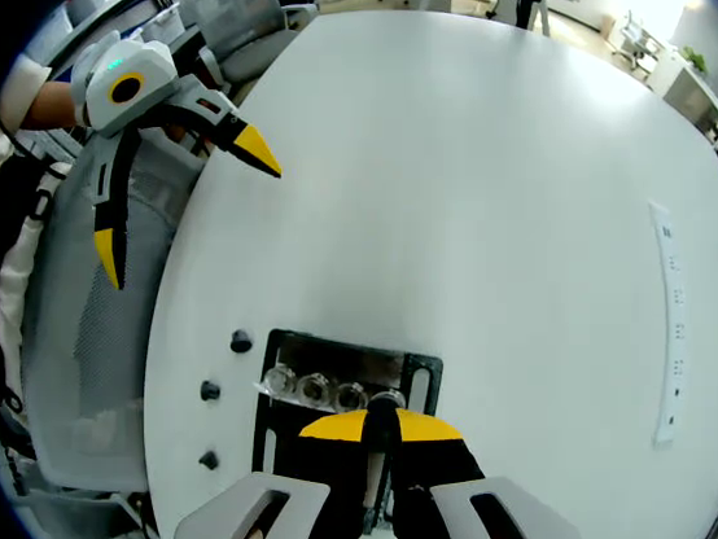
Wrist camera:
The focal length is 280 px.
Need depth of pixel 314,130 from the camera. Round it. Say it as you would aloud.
Twenty-eight centimetres
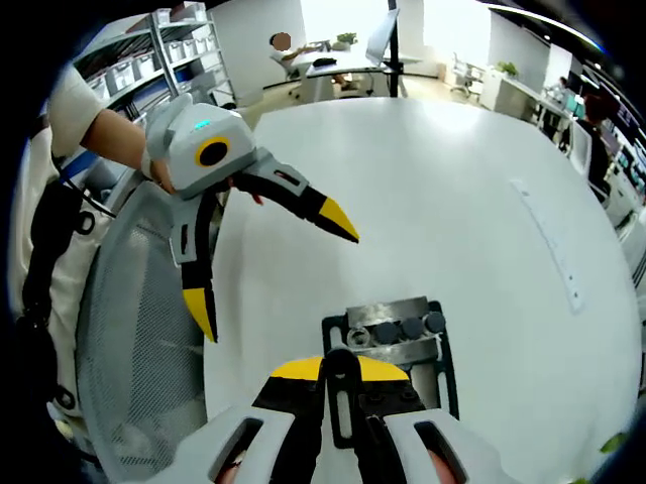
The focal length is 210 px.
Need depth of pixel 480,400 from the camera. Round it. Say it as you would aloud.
Sixteen centimetres
